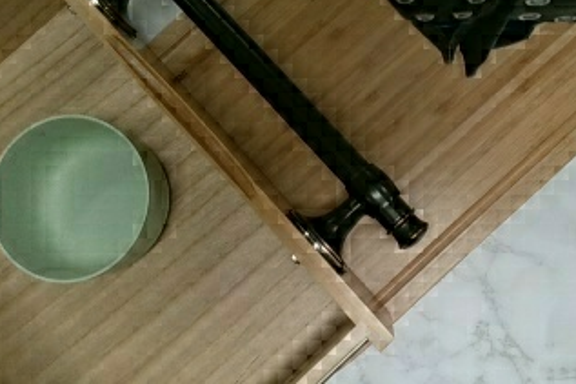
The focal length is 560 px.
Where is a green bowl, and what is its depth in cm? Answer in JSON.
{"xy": [68, 197], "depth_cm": 42.0}
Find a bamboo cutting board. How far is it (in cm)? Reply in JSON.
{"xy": [504, 130], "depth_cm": 43.6}
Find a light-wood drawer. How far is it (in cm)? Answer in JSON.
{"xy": [184, 293], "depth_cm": 41.6}
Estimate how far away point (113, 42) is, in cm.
35.7
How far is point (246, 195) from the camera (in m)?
0.337
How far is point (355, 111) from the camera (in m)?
0.442
